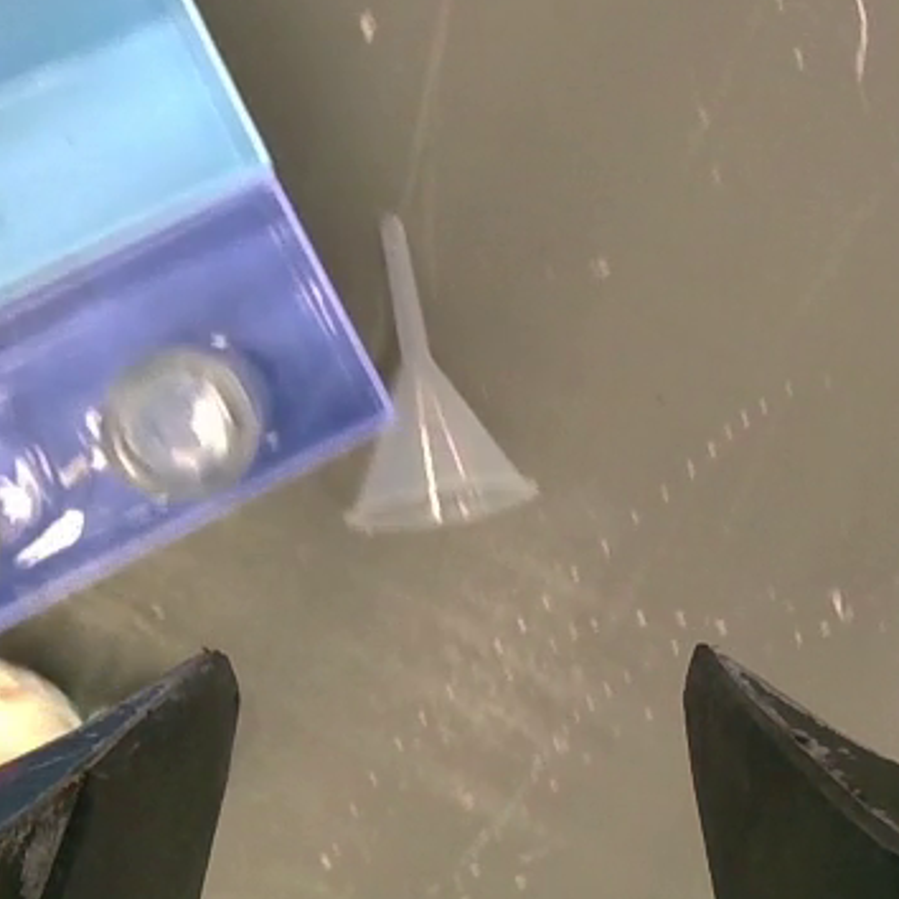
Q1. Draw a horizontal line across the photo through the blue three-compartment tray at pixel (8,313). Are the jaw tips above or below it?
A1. Below

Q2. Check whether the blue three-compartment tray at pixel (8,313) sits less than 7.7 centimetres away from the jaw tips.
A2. No

